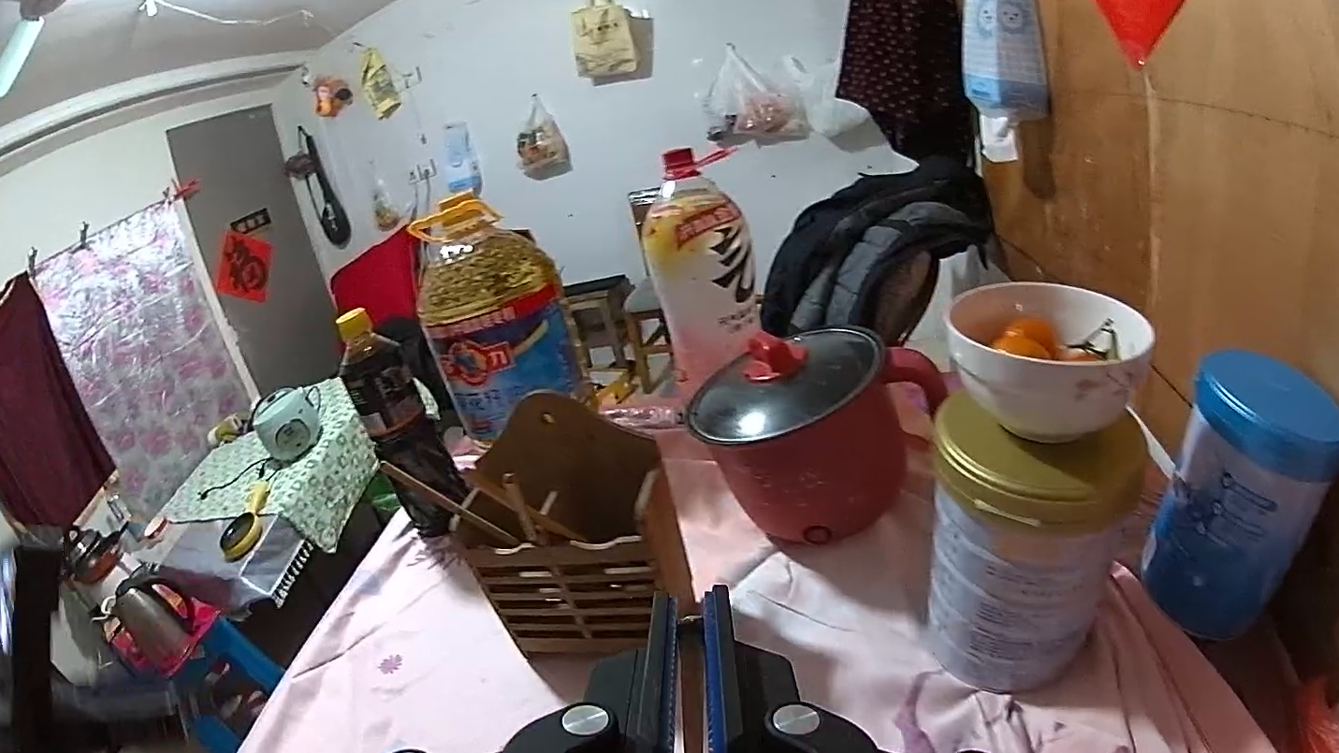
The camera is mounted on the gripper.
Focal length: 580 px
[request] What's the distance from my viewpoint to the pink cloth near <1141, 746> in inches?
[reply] about 9.4 inches
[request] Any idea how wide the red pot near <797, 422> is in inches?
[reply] about 7.3 inches
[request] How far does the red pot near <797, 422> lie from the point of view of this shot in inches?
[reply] about 15.5 inches
